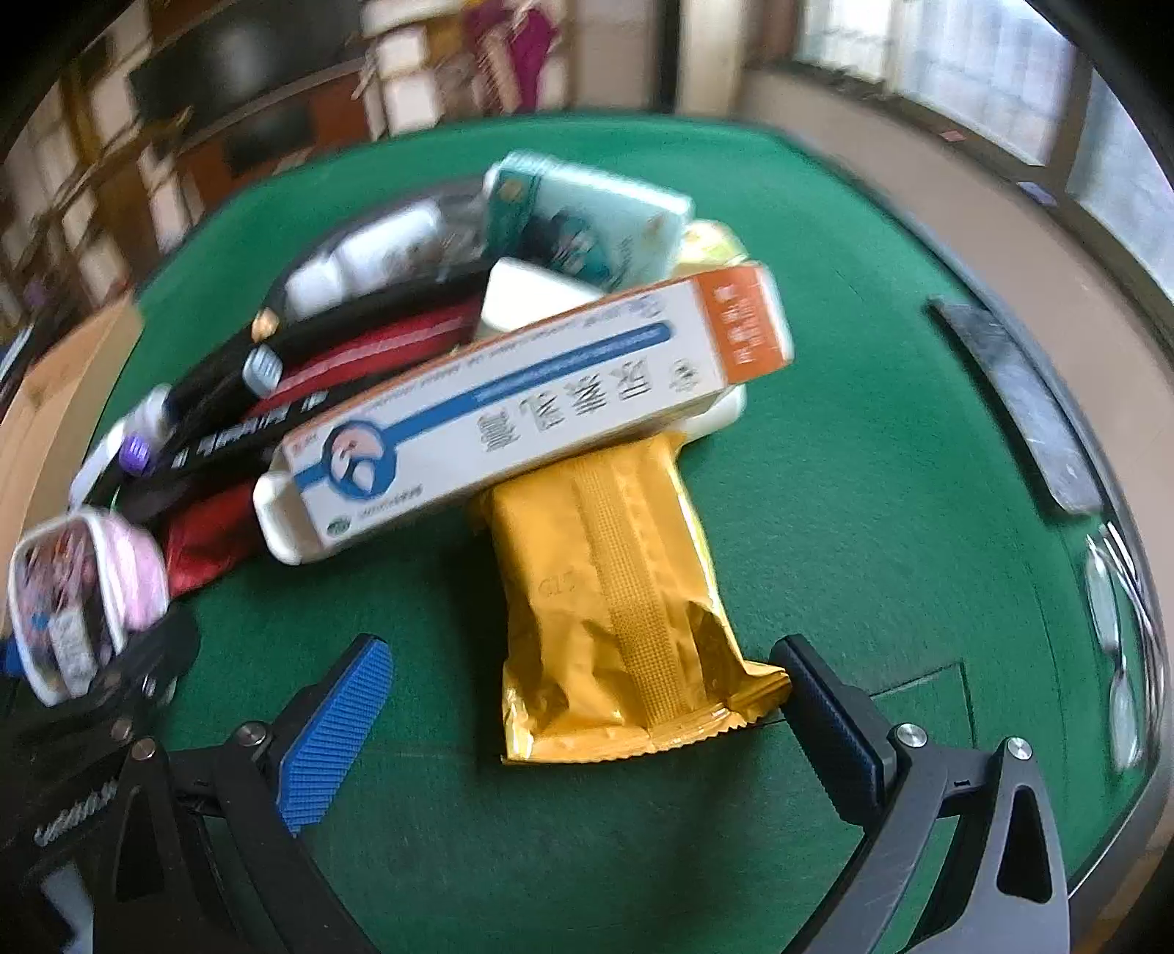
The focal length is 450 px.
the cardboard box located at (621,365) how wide The cardboard box located at (621,365) is roughly 3 cm across.
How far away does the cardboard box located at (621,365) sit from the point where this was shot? The cardboard box located at (621,365) is at a depth of 9 cm.
